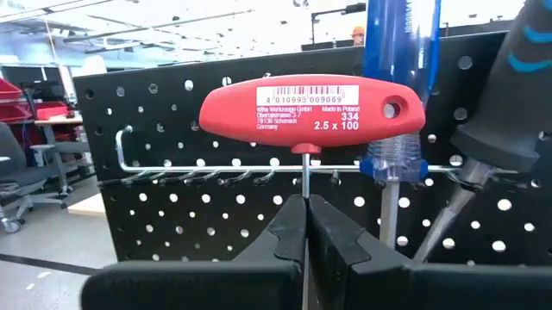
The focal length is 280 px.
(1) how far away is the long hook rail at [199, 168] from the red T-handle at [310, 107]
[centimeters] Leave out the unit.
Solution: 11.3
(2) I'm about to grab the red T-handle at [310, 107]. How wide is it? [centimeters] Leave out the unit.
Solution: 2.6
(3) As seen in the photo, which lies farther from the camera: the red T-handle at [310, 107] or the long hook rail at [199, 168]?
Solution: long hook rail
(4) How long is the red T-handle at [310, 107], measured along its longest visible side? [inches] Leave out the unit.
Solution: 3.0
